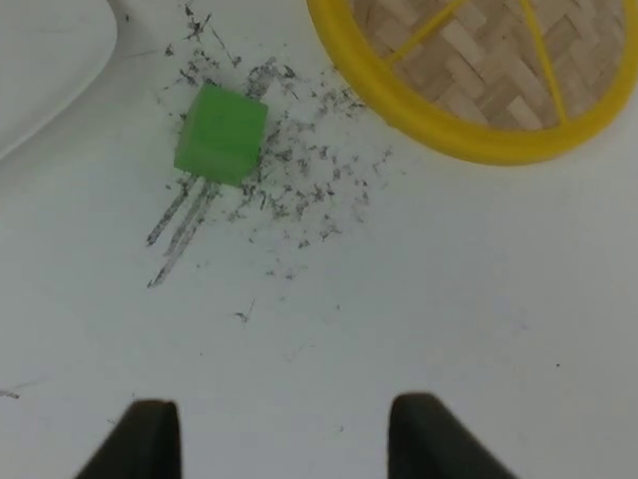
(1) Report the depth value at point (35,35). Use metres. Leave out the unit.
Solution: 0.476
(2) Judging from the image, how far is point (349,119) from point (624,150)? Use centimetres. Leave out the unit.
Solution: 18.4
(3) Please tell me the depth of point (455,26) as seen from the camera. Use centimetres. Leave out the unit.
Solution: 55.1
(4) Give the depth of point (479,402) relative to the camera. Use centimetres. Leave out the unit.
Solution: 51.2
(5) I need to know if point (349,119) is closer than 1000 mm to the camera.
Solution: Yep.
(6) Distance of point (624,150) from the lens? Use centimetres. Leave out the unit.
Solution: 60.8
